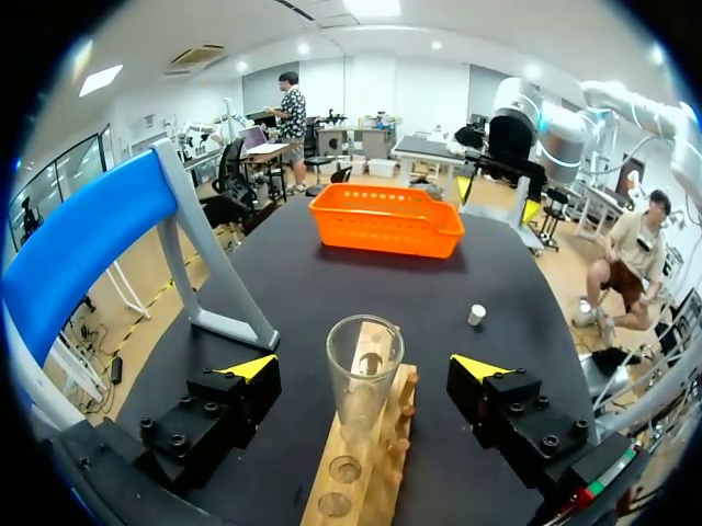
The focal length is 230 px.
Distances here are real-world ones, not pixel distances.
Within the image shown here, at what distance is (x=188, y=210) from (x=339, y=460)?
9.38 inches

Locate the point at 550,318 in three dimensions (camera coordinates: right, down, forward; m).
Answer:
(0.340, 0.080, 0.316)

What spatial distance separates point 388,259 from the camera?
0.439 meters

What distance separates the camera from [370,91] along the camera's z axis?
379.8cm

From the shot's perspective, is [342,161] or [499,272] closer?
[499,272]

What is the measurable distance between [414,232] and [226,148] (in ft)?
4.233

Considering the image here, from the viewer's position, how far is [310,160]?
2298mm

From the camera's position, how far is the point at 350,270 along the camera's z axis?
41.3 cm

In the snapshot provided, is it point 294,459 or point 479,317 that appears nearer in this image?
point 294,459

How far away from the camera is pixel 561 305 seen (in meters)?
1.352

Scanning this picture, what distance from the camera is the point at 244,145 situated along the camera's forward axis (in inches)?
64.22

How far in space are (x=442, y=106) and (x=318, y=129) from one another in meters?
2.674

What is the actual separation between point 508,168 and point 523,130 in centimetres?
6.7

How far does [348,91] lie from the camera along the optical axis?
386.3 centimetres

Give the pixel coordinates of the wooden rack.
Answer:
[358,482]

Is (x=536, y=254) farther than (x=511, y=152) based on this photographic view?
Yes

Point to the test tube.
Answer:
(364, 382)

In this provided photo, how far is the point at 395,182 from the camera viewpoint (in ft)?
10.436

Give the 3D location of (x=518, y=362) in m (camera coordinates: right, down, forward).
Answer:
(0.221, 0.125, 0.260)
